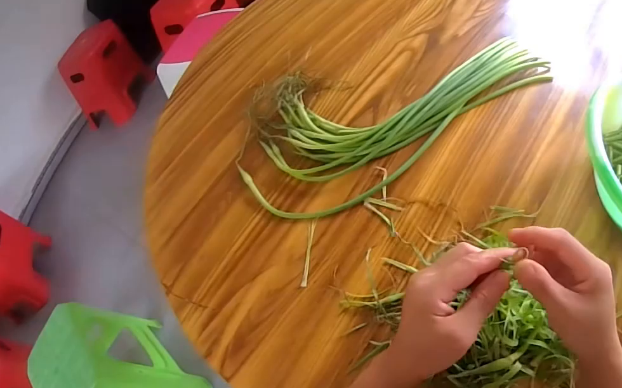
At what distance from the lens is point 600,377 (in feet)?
0.703

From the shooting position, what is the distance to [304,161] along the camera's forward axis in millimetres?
519

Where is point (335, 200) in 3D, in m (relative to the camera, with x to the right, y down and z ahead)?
(0.029, 0.008, 0.469)

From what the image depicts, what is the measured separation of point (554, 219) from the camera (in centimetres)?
38.5

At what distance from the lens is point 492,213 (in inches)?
16.23

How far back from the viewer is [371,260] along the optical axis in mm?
419

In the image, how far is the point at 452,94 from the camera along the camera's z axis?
486 mm

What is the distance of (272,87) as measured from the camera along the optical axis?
592 mm

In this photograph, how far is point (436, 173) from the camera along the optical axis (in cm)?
45.7

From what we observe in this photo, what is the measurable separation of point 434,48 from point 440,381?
0.497 m

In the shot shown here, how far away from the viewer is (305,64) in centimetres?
61.5

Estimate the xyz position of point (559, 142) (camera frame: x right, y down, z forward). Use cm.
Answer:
(32.4, -7.7, 44.0)

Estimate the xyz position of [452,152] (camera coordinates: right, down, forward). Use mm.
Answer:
(175, -55, 467)
